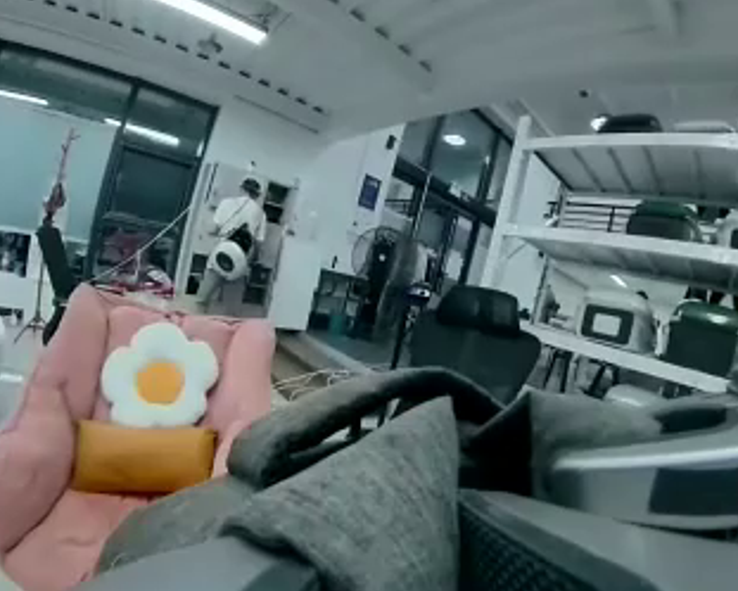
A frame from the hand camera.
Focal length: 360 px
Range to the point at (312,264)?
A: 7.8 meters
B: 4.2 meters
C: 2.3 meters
B
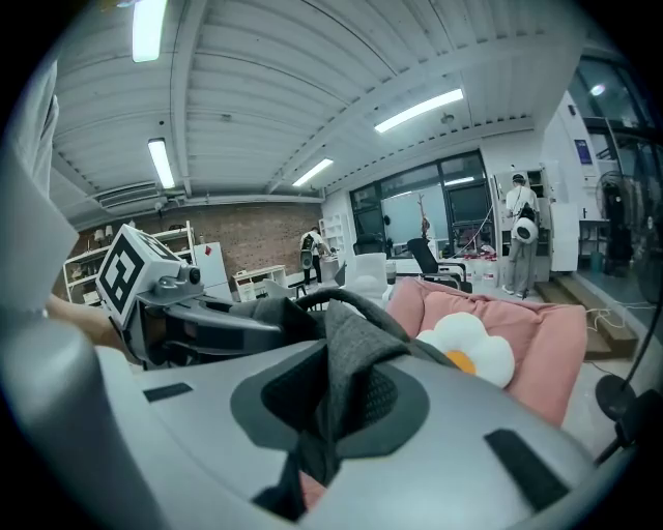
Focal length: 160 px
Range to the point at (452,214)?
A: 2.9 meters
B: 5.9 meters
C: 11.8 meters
A
